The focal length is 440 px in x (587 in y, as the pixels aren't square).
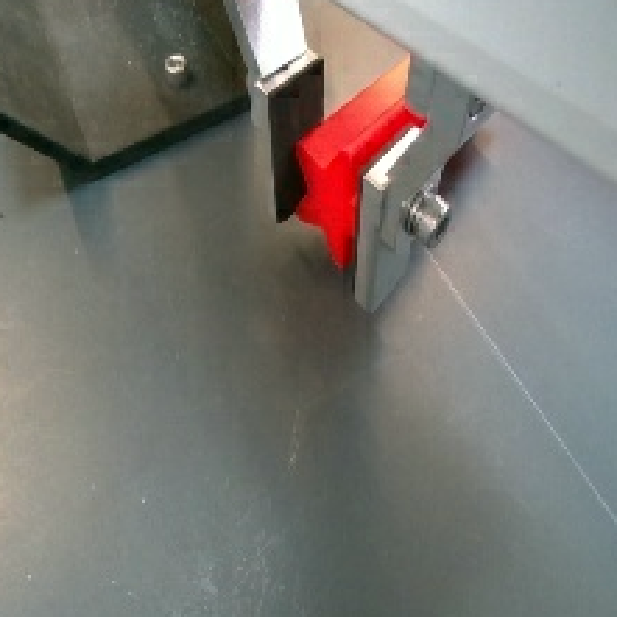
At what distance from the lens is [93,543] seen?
12.0cm

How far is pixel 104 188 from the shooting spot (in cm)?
17.7

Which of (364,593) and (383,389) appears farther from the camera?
(383,389)

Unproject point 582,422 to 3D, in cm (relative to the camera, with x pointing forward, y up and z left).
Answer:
(14.0, -2.8, -9.0)

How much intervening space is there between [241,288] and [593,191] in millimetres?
153

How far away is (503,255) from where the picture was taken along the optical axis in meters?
0.169

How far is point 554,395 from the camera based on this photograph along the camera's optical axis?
0.473ft

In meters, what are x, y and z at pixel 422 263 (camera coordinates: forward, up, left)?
(0.166, 0.013, -0.044)

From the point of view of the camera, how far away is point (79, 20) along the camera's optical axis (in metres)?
0.214

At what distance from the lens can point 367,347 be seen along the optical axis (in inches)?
5.89

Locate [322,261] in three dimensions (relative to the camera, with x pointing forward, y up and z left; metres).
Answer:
(0.165, 0.013, -0.005)

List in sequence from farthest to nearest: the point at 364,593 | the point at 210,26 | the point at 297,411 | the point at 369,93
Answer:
the point at 210,26, the point at 369,93, the point at 297,411, the point at 364,593

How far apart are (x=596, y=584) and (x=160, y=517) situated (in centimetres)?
12.4

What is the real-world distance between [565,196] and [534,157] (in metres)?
0.020

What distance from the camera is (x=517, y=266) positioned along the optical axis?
0.167 meters

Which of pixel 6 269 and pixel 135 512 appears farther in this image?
pixel 6 269

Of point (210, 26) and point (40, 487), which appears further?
point (210, 26)

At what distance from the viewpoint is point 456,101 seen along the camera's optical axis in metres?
0.107

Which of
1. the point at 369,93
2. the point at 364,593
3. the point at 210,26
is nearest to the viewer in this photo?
the point at 364,593

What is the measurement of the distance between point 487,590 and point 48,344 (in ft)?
0.487

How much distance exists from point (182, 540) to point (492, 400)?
102mm

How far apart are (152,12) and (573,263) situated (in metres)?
0.212

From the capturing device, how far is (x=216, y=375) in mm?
143
